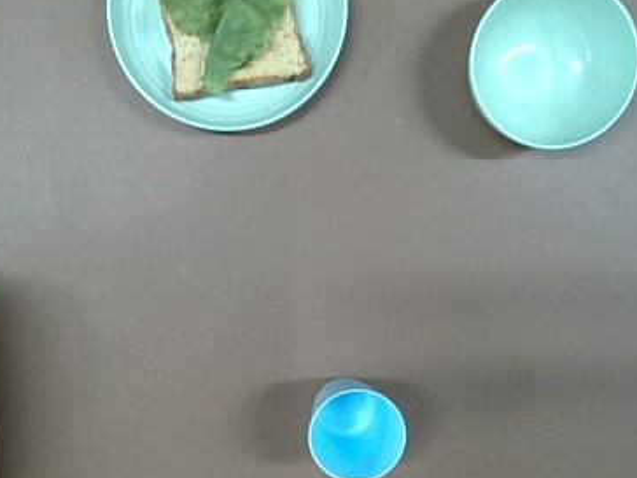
[request] Determine whether the spot at pixel 86,291 is located at a distance greater than 40 cm from the camera.
[reply] yes
[request] Please estimate how far the spot at pixel 170,466 lies from the spot at pixel 179,130.
[reply] ~30 cm
[request] Any idea how far the spot at pixel 238,335 is from the spot at pixel 224,107?
[reply] ~20 cm
[request] What's the z-distance of the spot at pixel 179,130 from the camera?
[reply] ~59 cm
